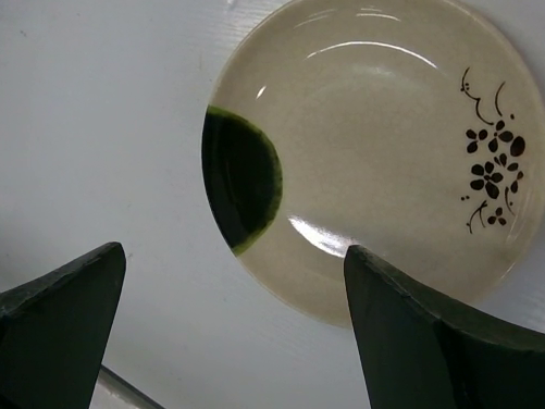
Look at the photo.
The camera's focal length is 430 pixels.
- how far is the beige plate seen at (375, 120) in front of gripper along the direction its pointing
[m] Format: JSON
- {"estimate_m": 0.068}
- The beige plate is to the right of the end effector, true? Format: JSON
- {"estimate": true}
